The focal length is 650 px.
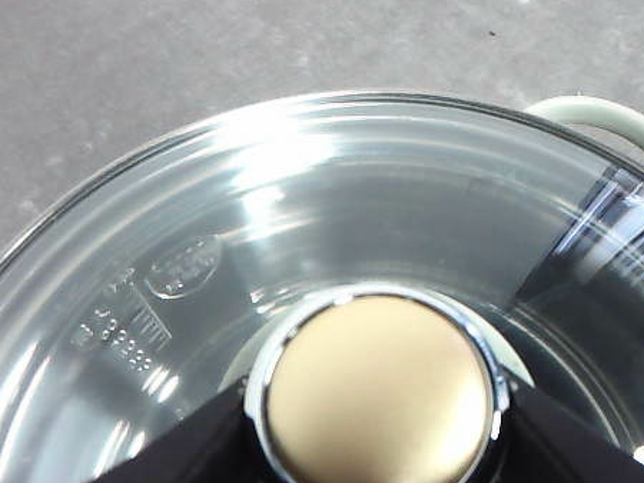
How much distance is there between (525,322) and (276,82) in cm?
24.7

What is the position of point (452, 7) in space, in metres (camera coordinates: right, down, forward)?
(0.086, -0.153, 0.426)

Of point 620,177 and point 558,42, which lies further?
point 558,42

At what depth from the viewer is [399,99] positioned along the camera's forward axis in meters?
0.218

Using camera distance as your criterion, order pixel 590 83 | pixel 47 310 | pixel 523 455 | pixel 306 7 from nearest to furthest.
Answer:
pixel 523 455, pixel 47 310, pixel 590 83, pixel 306 7

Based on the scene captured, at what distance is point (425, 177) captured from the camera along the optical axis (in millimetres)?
215

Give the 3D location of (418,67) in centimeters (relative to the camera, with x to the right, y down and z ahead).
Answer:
(6.0, -10.8, 40.2)

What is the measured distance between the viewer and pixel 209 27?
0.431m

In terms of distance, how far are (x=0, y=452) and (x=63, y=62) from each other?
1.001 feet

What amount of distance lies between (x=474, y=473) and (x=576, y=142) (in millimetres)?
140

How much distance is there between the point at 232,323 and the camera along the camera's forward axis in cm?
21.8

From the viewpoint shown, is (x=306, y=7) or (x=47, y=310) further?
(x=306, y=7)

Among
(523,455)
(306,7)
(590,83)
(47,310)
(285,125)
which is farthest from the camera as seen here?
(306,7)

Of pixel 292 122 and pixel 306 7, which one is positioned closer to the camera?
pixel 292 122

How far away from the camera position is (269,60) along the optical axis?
0.414 m

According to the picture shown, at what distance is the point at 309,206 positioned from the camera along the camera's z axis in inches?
8.57

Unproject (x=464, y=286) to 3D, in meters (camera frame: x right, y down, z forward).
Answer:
(0.049, 0.015, 0.220)

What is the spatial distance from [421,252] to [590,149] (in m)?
0.064

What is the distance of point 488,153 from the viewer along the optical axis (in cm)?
21.1

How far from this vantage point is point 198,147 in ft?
0.694

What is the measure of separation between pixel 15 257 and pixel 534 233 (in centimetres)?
15.8

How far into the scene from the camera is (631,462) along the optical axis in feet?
0.287

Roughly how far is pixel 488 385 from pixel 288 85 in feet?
1.076
